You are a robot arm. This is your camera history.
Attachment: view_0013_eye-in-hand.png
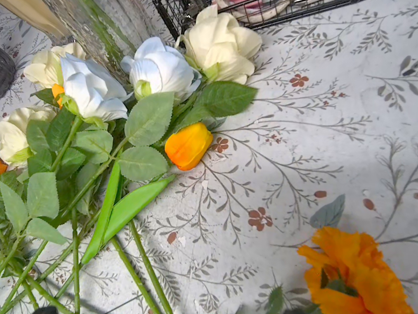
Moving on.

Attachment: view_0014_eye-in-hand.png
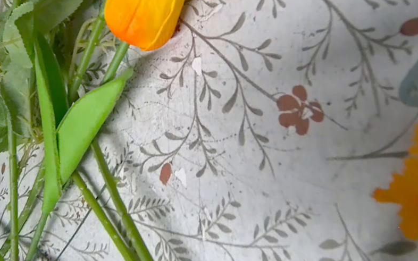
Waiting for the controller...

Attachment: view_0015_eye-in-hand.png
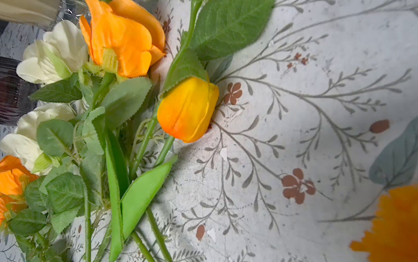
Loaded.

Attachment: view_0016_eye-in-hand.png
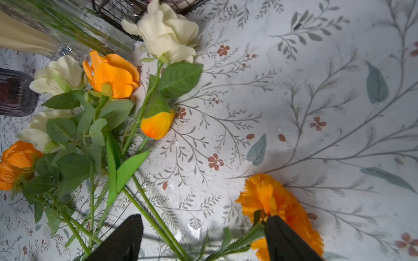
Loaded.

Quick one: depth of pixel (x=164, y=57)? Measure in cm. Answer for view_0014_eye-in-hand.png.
It's roughly 19.4 cm from the lens.

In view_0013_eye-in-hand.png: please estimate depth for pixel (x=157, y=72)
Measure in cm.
Approximately 25.6 cm.

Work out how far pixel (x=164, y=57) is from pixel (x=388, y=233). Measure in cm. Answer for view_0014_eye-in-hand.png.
Around 12.9 cm, point to point.

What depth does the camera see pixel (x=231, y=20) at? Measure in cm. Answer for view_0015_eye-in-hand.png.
Maybe 18.1 cm.

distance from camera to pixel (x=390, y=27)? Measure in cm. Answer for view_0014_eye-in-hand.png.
That's 12.4 cm.

